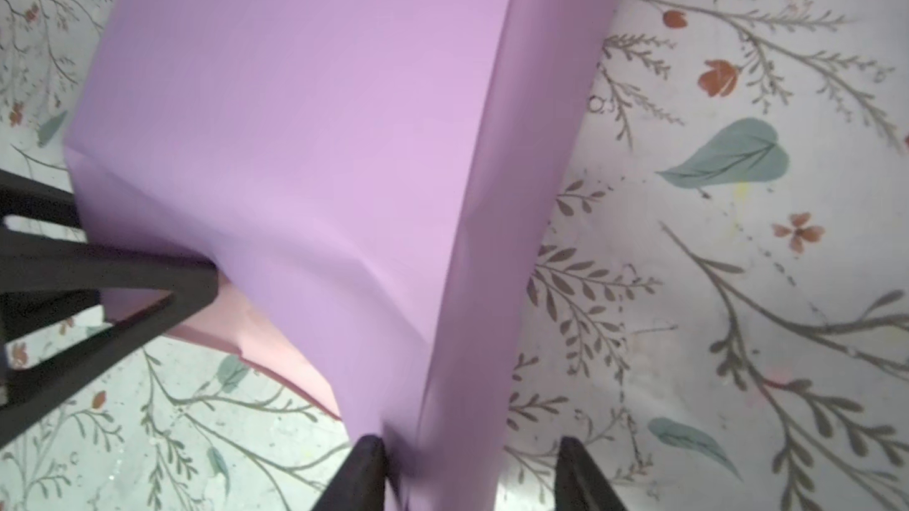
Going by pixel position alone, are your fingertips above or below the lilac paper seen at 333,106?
The fingertips appear below the lilac paper seen at 333,106 in the picture.
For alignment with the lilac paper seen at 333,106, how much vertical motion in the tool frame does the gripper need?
Shift 3 inches up to line up.
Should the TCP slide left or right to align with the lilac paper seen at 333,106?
Hmm, left.
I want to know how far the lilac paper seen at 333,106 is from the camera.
4 inches from the camera.
